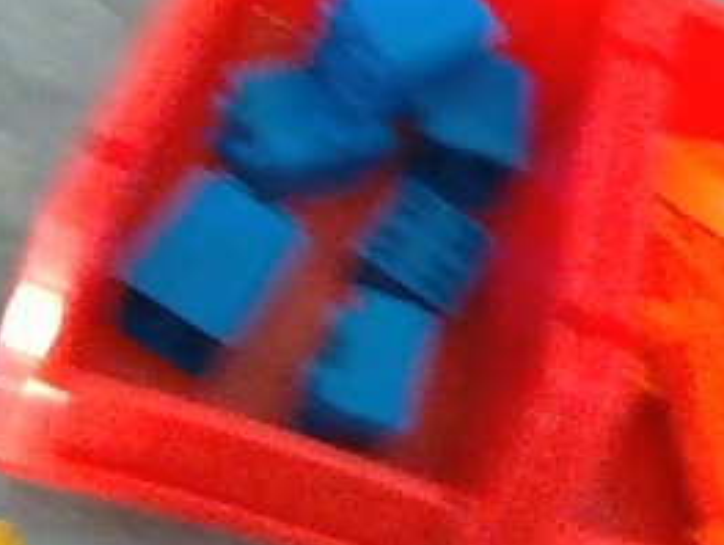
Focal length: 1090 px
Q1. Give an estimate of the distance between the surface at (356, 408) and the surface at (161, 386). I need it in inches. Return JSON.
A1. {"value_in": 2.5}

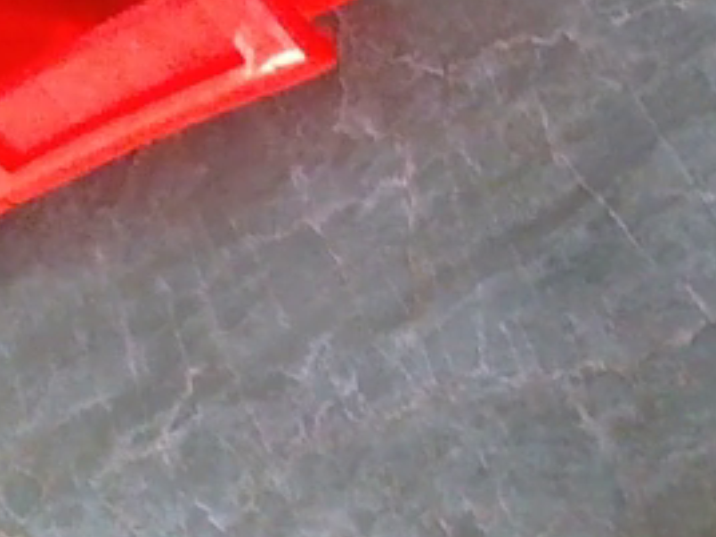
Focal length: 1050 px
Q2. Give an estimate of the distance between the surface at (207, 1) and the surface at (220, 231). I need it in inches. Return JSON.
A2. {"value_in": 3.1}

